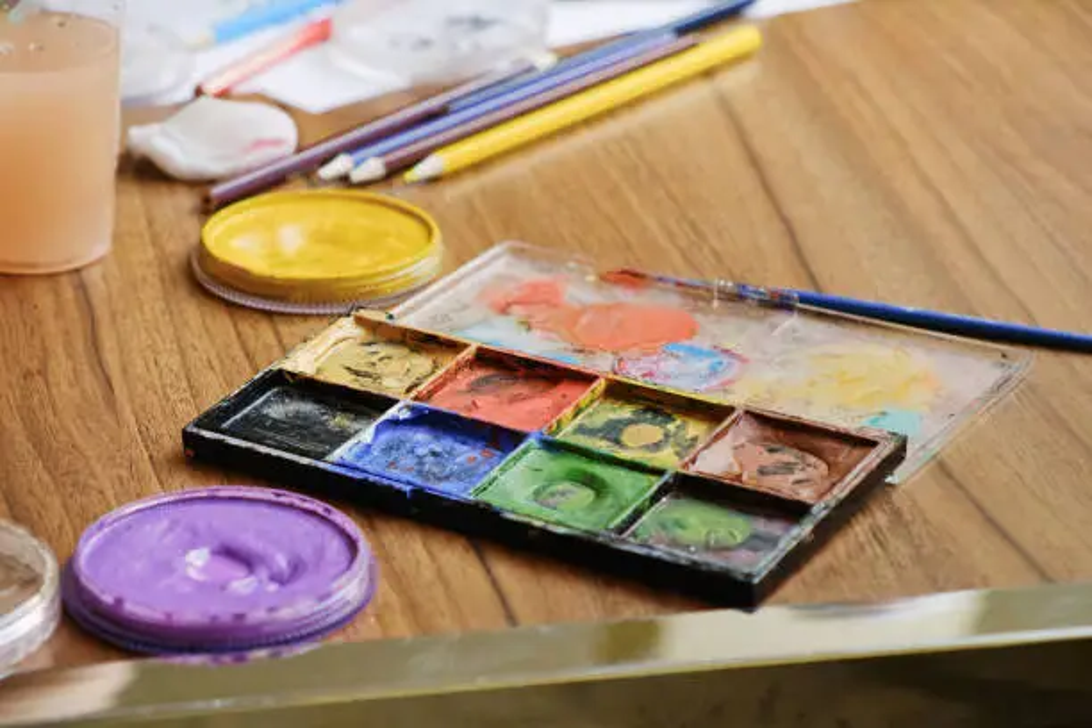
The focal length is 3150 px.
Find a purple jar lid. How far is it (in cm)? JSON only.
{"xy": [220, 573], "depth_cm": 68.4}
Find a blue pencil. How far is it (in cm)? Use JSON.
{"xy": [484, 109], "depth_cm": 91.5}
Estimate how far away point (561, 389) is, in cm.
75.3
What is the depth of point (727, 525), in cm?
70.1
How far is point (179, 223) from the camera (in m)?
0.863
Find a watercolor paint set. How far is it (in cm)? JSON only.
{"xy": [605, 416], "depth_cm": 74.3}
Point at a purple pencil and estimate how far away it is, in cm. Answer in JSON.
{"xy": [359, 136], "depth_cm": 90.1}
